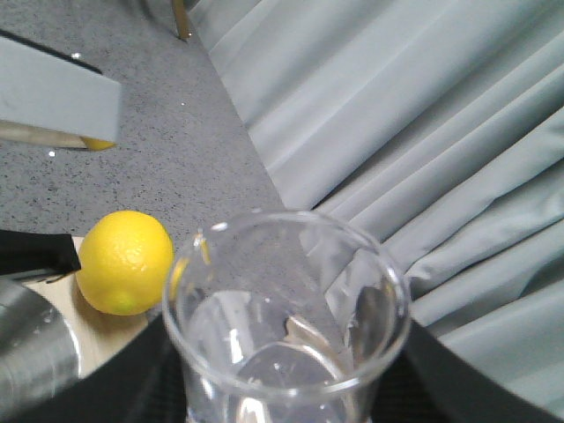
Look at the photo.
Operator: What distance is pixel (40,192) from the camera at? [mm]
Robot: 362 mm
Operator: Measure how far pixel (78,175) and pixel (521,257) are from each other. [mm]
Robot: 460 mm
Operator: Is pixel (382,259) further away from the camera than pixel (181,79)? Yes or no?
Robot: no
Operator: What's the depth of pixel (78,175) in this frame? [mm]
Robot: 405 mm
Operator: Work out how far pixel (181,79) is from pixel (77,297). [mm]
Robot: 448 mm
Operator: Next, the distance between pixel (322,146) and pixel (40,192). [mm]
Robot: 393 mm
